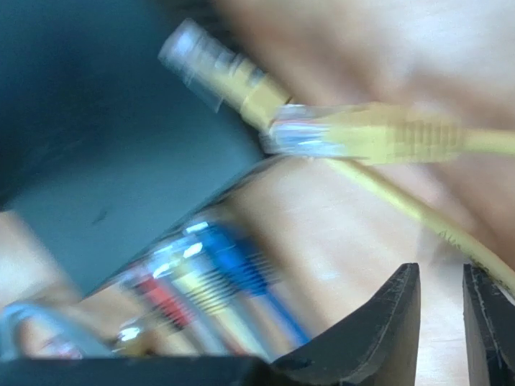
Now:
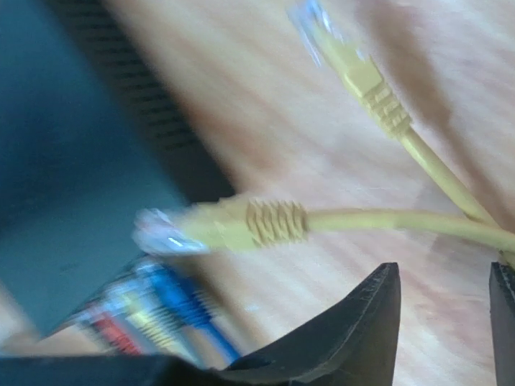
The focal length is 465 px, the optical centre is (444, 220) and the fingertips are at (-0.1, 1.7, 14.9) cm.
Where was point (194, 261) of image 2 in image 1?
[251, 221]
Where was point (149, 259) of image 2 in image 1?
[202, 215]
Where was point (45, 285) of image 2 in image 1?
[85, 237]
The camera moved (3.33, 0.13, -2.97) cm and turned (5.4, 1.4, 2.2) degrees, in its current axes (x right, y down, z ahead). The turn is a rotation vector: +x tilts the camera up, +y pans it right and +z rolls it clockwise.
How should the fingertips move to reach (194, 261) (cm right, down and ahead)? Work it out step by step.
Same point in image 1: (251, 221)
Lens distortion: small
With the camera's turn undone = (251, 221) rotated by (-5.4, -1.4, -2.2) degrees = (237, 273)
Disparity in x = 237 − 194 = 43 px
Pixels from centre = 237 − 444 = -207 px
Depth = (focal length × move right − pixels from centre × move ahead) / disparity = (465 × 3.33 − (-207) × (-2.97)) / 43 = (1548.45 − 614.79) / 43 = 933.66 / 43 = 21.7 cm
Right of the camera = (x − centre x) × depth / focal length = (194 − 444) × 21.7 / 465 = -11.7 cm
Down from the camera = (y − centre y) × depth / focal length = (261 − 220) × 21.7 / 465 = 1.9 cm
Offset = (right, down, depth) − fingertips = (-11.7, 1.9, 21.7) − (-0.1, 1.7, 14.9) = (-11.6, 0.2, 6.8) cm
Between the fingers? no
